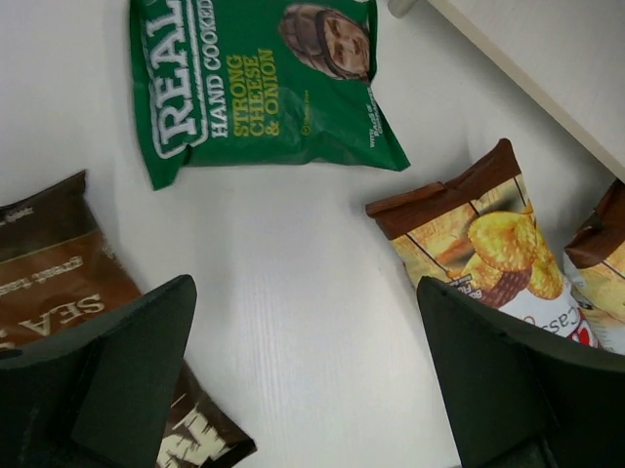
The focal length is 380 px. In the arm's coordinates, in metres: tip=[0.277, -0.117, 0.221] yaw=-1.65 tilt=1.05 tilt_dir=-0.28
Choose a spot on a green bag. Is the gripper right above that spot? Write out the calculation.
Green bag: pixel (246, 82)
Spot straight below the gripper: (234, 289)
Offset right in the picture ~ -0.006 m (measured in the arm's xy plane; from this camera angle, the point appears right of the landing spot)
Offset up in the picture ~ 0.163 m
Picture right, in the arm's axes = (cos(yaw), sin(yaw)) = (cos(-1.65), sin(-1.65)) = (-0.079, -0.997)
Picture up, in the arm's axes = (-sin(yaw), cos(yaw)) = (0.997, -0.079)
Move = offset right * picture right + offset up * picture up = -0.006 * (-0.079, -0.997) + 0.163 * (0.997, -0.079) = (0.163, -0.007) m
Goal = tip + move = (0.277, -0.117) + (0.163, -0.007) = (0.440, -0.124) m
Length of the move = sqrt(0.163**2 + (-0.007)**2) = 0.163 m
Lined up (within 0.02 m)? 0.163 >= 0.02, so no
